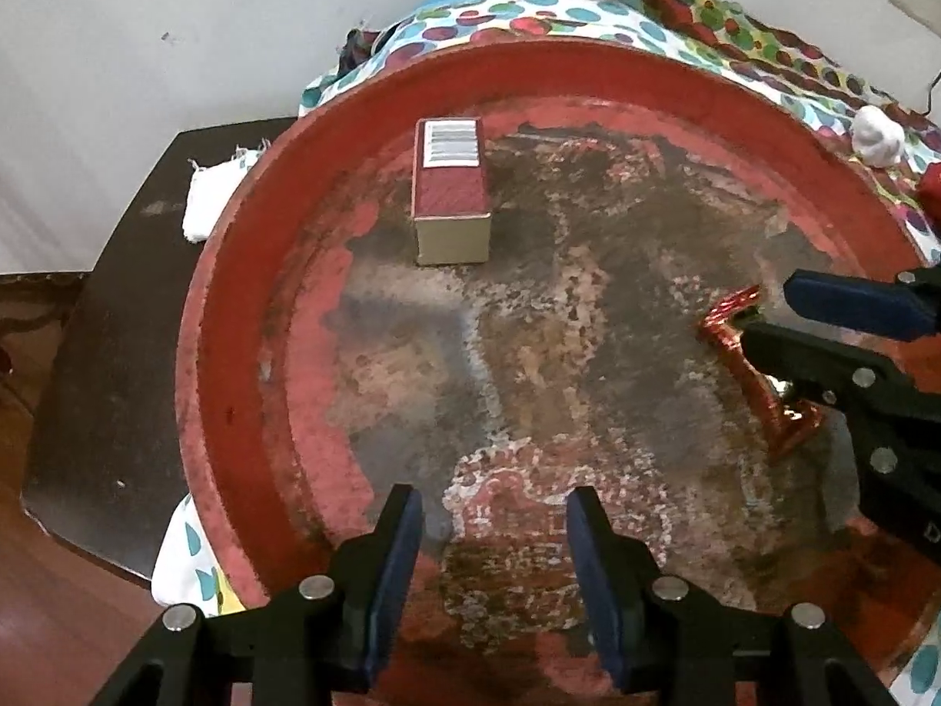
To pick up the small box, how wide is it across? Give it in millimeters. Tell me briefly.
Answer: Around 28 millimetres, I'd say.
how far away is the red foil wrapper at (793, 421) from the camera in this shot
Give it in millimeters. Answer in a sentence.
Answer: Its depth is about 148 millimetres.
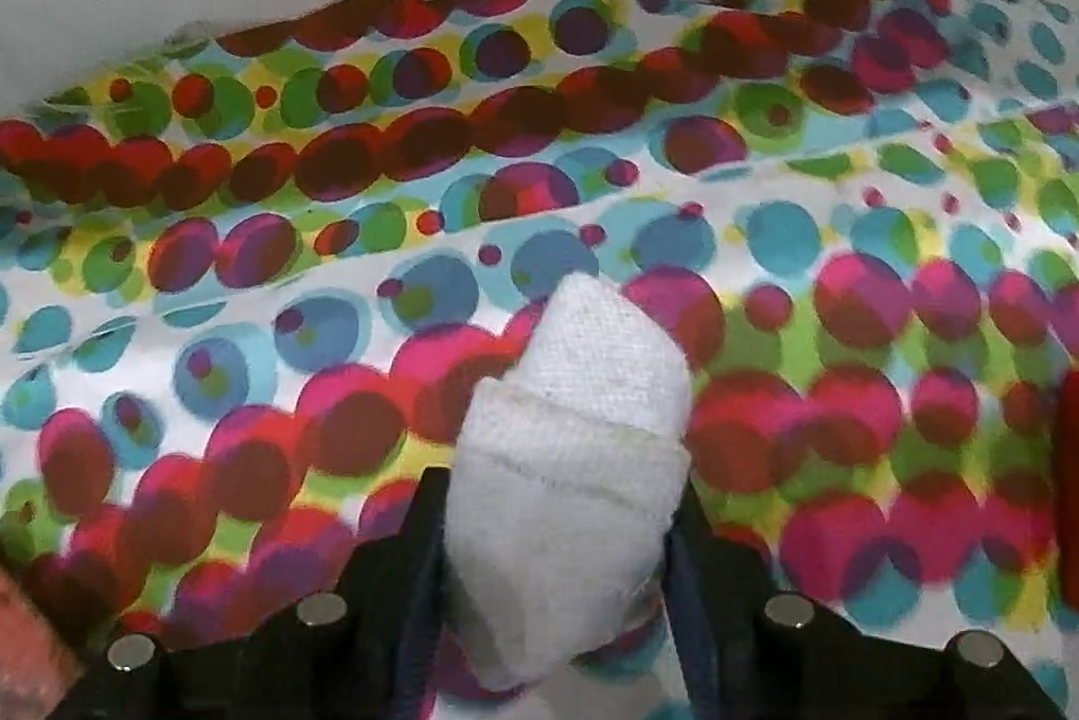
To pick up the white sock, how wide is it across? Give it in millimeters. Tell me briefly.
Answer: Around 35 millimetres, I'd say.
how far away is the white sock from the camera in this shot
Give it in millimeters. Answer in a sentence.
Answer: Its depth is about 95 millimetres.
